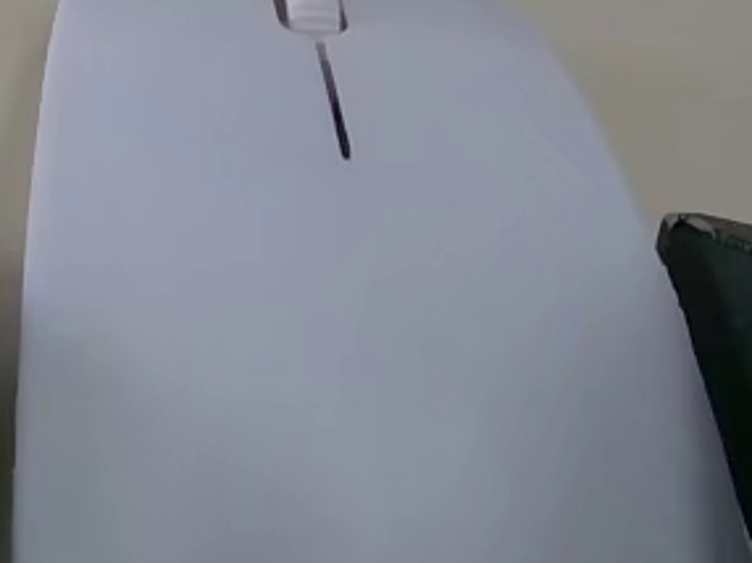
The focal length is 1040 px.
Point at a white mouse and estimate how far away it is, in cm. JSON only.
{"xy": [377, 522], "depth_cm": 7.6}
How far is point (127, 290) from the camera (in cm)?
8.8
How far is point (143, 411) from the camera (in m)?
0.081
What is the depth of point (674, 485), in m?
0.080
